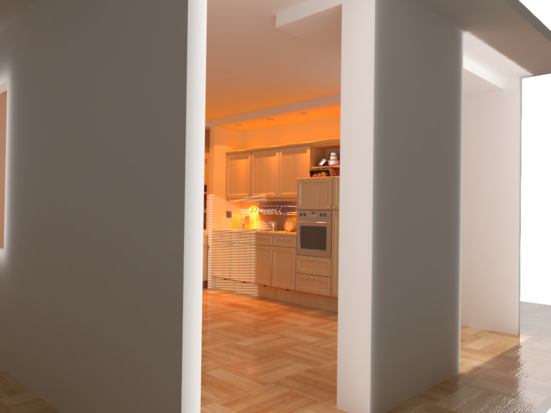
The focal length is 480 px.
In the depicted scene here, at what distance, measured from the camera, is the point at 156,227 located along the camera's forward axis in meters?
2.18

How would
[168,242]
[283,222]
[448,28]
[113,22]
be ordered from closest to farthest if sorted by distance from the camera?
[168,242] < [113,22] < [448,28] < [283,222]

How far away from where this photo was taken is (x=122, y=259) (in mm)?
2397

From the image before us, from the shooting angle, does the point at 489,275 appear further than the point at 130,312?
Yes

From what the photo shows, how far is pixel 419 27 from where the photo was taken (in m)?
3.29

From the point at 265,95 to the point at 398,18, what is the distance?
3.04 m

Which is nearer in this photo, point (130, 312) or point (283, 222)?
point (130, 312)

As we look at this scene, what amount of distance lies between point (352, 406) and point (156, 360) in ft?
4.62

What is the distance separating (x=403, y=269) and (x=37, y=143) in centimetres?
262

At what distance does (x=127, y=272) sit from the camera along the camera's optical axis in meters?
2.37

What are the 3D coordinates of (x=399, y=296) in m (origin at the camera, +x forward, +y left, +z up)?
(3.12, -0.81, -0.59)

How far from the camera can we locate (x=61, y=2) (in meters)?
3.01

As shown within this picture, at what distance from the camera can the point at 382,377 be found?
2975 millimetres

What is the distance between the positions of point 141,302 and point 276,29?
8.21 feet

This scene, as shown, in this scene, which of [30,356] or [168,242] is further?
[30,356]

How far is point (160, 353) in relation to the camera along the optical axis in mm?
2142

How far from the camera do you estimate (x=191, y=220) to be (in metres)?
2.05

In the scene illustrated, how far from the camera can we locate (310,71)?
491cm

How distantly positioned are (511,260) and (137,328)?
4159 mm

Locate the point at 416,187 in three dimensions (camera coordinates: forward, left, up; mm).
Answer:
(3268, -964, 127)

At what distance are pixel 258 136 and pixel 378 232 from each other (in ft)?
16.8

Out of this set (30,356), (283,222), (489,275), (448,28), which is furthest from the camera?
(283,222)

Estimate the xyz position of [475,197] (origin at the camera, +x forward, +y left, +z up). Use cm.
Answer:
(529, -222, 10)
